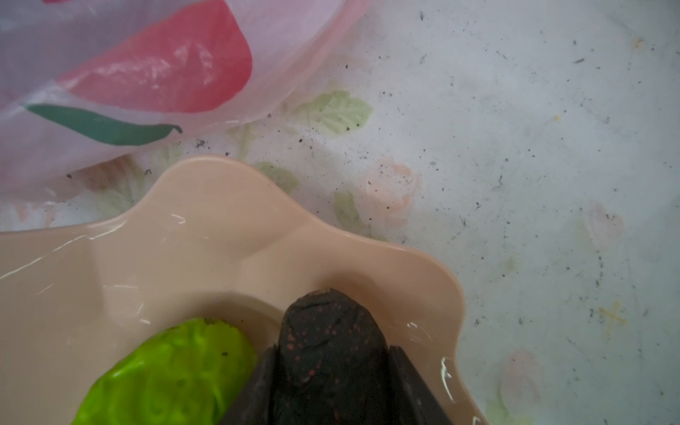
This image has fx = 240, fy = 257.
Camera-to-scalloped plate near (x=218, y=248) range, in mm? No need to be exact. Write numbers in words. one hundred fifteen millimetres
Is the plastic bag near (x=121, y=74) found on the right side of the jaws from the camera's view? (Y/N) N
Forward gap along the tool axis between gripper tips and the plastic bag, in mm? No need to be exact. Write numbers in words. twenty-six millimetres
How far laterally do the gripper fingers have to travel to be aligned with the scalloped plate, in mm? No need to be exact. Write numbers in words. fifty-four millimetres left
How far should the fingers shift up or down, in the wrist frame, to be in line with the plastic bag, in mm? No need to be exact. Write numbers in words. ninety-three millimetres up
